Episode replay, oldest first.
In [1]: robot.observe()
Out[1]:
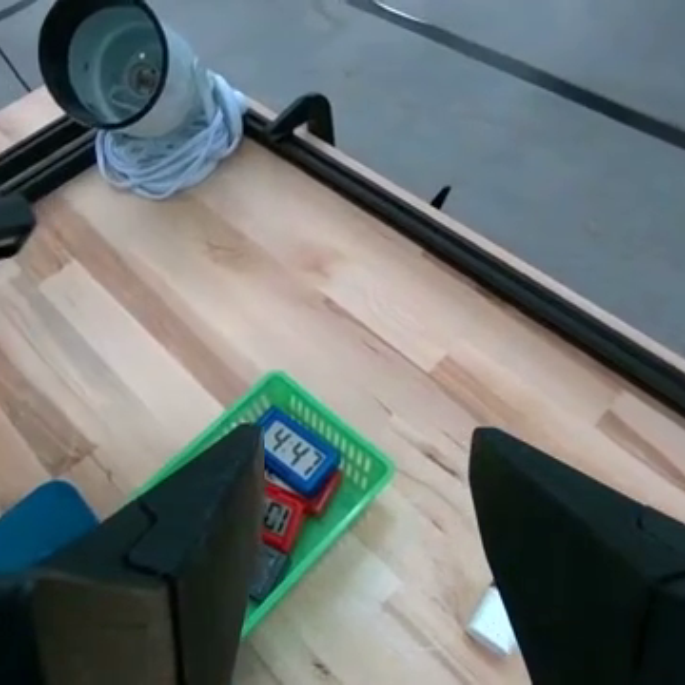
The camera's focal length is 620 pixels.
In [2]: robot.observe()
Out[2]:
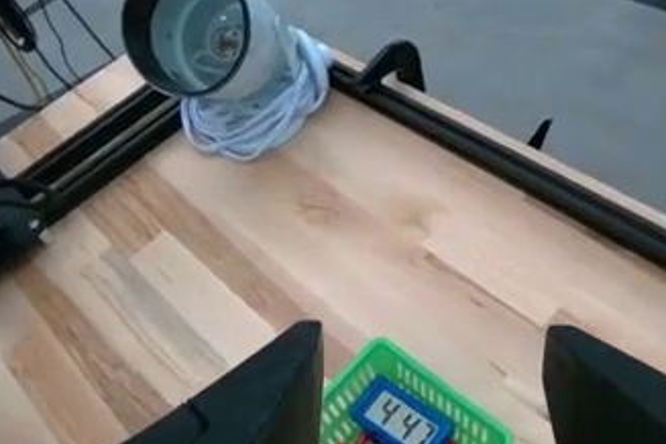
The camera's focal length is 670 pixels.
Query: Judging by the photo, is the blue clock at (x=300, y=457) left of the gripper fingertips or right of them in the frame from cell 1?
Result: left
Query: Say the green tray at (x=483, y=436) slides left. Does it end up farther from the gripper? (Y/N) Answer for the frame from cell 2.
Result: N
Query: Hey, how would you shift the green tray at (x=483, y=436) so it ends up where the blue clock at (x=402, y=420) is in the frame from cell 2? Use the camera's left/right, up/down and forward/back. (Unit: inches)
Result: left by 1.9, then up by 0.1, then forward by 1.0
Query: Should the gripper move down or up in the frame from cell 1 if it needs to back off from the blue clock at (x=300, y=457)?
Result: up
